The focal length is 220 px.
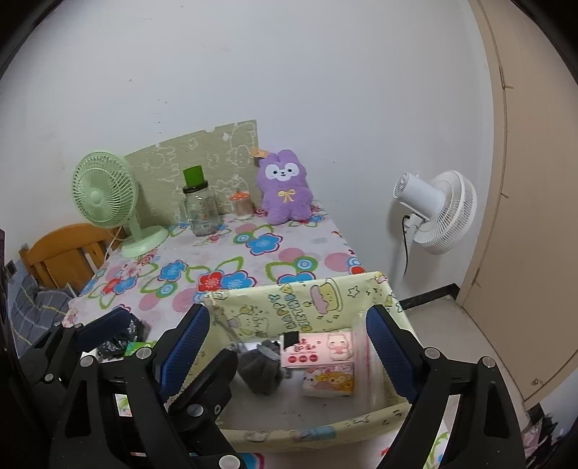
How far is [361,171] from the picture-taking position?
684mm

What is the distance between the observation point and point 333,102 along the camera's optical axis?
0.563 m

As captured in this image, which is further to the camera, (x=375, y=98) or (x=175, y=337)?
(x=375, y=98)

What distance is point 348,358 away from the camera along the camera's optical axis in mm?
203

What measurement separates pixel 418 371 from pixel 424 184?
2.172 ft

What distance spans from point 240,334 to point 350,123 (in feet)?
2.154

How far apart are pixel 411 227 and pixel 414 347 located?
66.5 centimetres

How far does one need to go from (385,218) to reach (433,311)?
745 mm

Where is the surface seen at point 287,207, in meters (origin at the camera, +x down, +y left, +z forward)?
(-0.101, -0.001, 0.563)

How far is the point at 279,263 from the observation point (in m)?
0.432

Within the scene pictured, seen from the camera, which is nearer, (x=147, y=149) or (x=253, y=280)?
(x=253, y=280)

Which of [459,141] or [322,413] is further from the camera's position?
[459,141]

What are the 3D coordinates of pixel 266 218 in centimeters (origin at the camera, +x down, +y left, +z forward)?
(-8.2, 6.0, 62.6)

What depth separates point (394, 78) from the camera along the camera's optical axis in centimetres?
51.8

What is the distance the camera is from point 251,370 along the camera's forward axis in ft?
0.671

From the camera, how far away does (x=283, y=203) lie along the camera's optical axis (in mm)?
559

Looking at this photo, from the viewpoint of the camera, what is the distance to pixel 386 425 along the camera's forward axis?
100 mm
